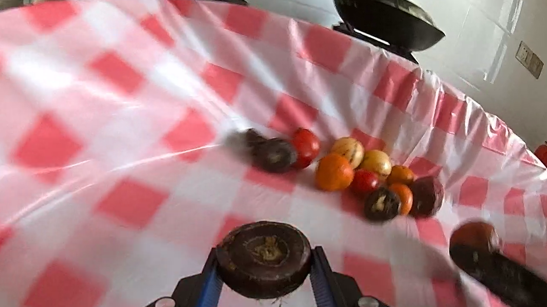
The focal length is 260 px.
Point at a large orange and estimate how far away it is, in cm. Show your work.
Position in the image: (334, 169)
Opposite edges: (316, 169), (353, 176)
Span in pixels = √((353 − 316)² + (176 − 169)²) = 38 px
Real span ≈ 4.3 cm
Distance from the camera = focal length × real span / span in pixels = 260 × 4.3 / 38 = 29.4 cm
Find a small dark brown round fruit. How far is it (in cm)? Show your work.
Position in the image: (263, 259)
Opposite edges: (218, 262), (310, 257)
Span in pixels = √((310 − 218)² + (262 − 257)²) = 92 px
Real span ≈ 3.9 cm
Distance from the camera = focal length × real span / span in pixels = 260 × 3.9 / 92 = 11.0 cm
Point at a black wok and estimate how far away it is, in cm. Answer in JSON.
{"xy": [381, 14], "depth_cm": 41.2}
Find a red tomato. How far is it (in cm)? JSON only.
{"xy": [308, 146], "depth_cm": 31.5}
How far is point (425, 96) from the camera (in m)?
0.284
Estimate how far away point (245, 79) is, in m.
0.330
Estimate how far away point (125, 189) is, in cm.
22.1
